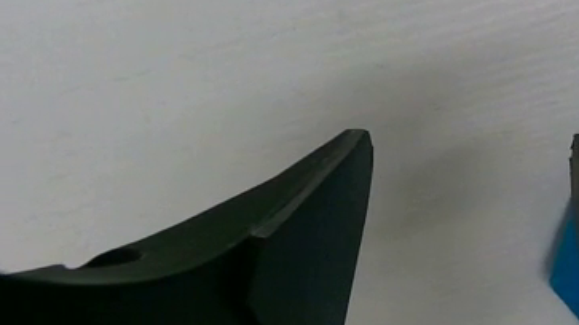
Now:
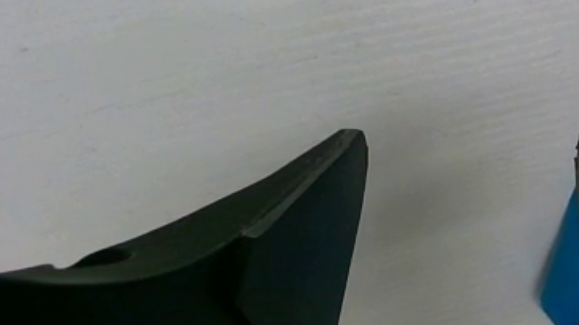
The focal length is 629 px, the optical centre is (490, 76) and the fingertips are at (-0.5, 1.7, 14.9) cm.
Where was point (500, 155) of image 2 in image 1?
[501, 128]
